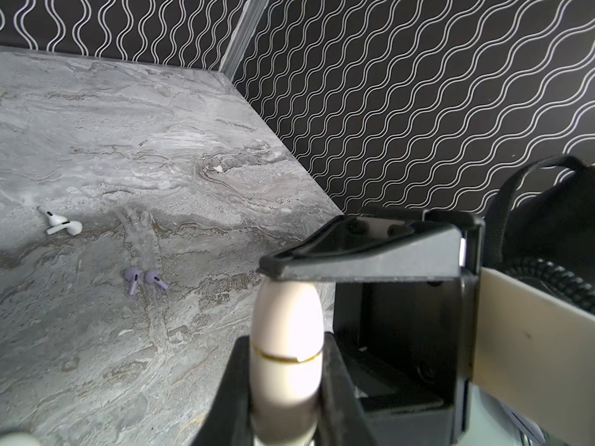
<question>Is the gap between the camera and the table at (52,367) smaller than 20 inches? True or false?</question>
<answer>true</answer>
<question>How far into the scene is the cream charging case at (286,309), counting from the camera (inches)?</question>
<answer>3 inches or so.</answer>
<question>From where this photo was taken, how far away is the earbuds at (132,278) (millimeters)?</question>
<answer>Close to 313 millimeters.</answer>
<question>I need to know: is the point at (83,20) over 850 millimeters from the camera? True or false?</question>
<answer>false</answer>
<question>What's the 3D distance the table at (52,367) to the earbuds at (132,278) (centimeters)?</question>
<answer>Roughly 10 centimeters.</answer>
